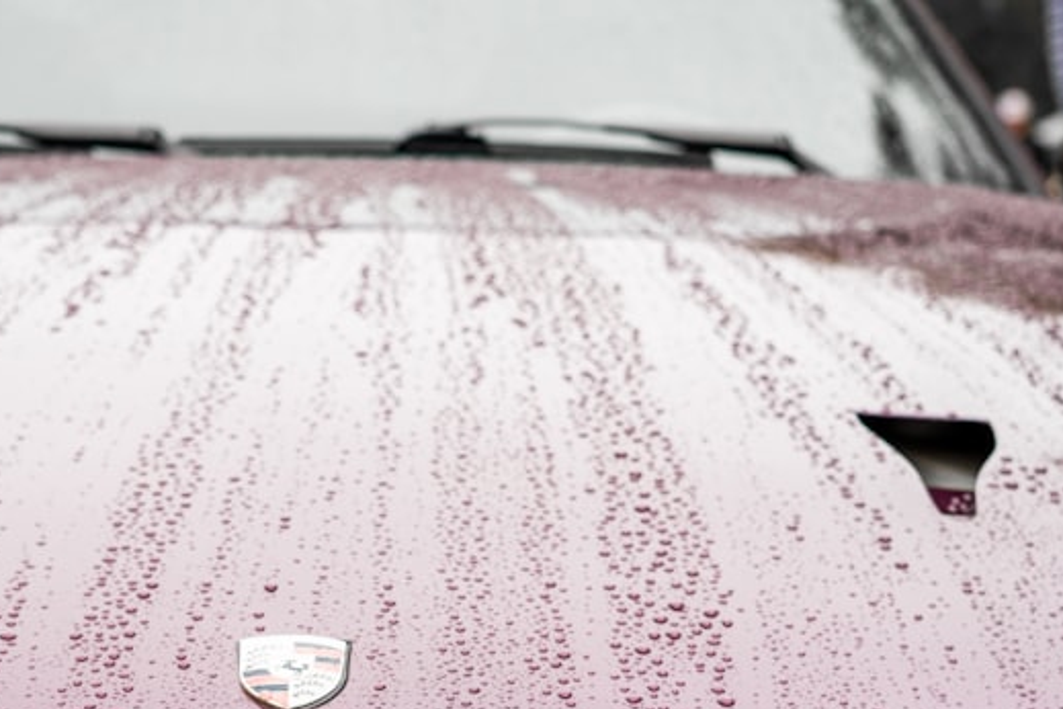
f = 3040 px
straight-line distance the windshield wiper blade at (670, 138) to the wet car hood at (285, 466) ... 0.8 m
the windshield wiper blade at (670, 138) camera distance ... 2.4 m
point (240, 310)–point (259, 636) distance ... 0.4 m
